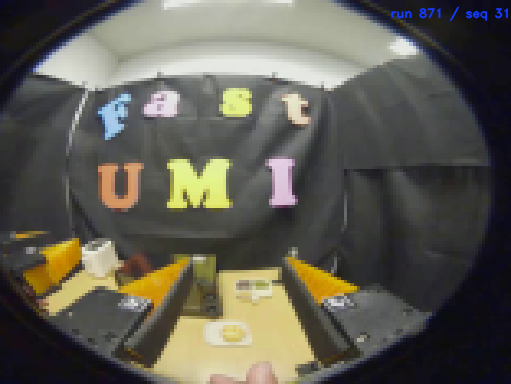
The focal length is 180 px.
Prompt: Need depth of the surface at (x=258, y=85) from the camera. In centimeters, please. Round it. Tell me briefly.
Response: Somewhere near 96 cm.

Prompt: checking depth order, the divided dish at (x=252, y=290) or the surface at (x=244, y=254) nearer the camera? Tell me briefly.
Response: The divided dish at (x=252, y=290) is nearer.

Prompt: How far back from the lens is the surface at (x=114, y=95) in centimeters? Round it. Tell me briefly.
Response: I'd estimate 64 cm.

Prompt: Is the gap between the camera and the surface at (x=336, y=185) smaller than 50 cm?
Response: no

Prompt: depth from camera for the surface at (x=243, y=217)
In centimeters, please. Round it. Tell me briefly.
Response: Maybe 92 cm.

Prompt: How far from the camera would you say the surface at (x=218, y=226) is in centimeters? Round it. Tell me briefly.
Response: About 89 cm from the camera.

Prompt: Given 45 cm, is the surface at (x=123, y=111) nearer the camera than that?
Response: no

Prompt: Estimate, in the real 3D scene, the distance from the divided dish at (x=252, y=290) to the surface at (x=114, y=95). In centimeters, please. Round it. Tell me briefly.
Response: 151 cm

